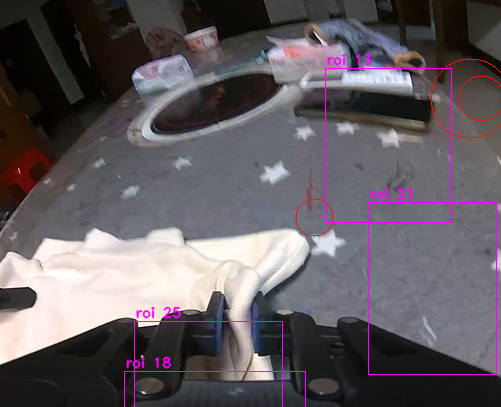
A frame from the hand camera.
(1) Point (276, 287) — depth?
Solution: 18.0 centimetres
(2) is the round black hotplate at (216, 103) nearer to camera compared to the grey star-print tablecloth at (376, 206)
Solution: nope
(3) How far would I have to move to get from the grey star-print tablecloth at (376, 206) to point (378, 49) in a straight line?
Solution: 31.7 centimetres
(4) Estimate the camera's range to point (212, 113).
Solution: 43.3 centimetres
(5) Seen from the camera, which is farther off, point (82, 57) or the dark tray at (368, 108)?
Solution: point (82, 57)
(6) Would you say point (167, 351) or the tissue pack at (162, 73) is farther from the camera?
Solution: the tissue pack at (162, 73)
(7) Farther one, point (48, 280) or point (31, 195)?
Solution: point (31, 195)
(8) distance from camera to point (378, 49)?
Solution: 38.6 centimetres
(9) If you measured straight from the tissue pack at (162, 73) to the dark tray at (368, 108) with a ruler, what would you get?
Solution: 46.0 centimetres
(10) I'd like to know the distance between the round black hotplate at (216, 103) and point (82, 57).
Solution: 445.7 centimetres
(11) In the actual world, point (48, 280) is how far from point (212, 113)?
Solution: 32.8 centimetres
